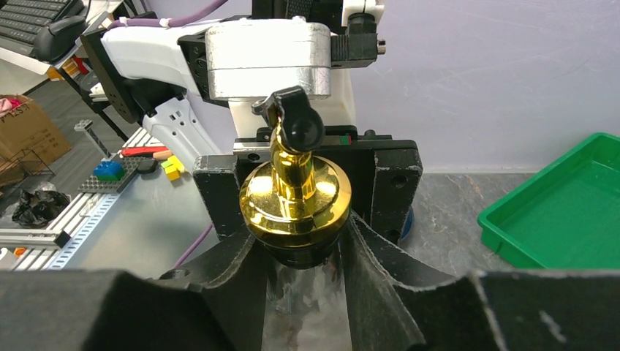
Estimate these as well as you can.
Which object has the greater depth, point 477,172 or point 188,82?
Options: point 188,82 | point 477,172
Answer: point 477,172
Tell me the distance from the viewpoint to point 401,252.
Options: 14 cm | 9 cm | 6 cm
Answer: 9 cm
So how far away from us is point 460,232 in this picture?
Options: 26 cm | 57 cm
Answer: 57 cm
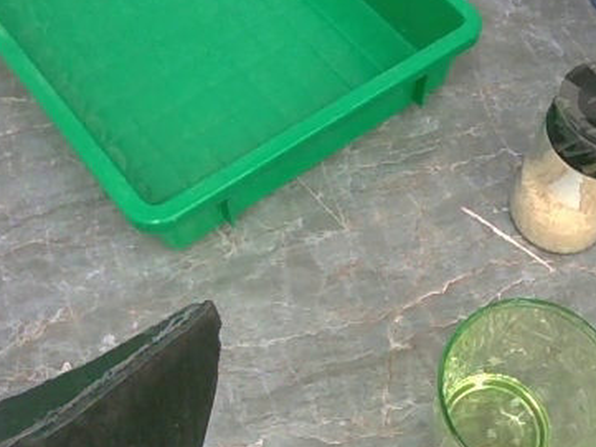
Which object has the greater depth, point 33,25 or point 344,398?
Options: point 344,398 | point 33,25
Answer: point 33,25
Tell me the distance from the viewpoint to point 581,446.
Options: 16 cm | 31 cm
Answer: 31 cm
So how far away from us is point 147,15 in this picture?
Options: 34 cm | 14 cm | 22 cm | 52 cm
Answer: 52 cm
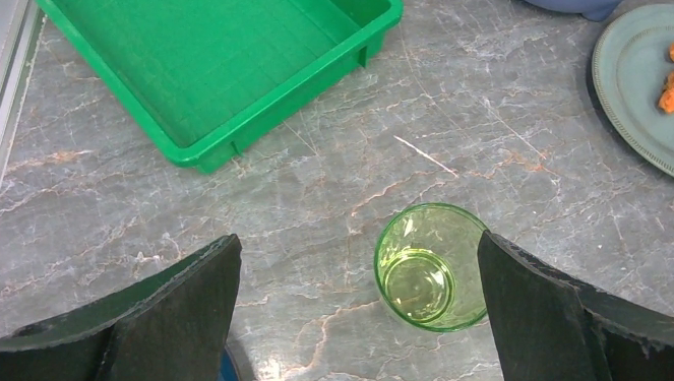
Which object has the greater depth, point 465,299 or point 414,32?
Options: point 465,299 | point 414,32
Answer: point 414,32
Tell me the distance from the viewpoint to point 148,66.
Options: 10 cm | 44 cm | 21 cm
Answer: 44 cm
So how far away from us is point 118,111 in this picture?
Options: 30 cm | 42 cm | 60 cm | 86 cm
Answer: 42 cm
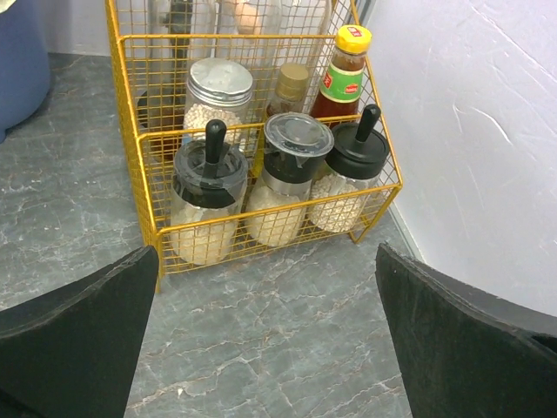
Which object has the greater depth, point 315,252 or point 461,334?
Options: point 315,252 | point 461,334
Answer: point 315,252
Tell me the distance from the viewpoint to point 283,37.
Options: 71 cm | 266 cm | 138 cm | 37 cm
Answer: 37 cm
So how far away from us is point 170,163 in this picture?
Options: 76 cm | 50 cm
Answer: 50 cm
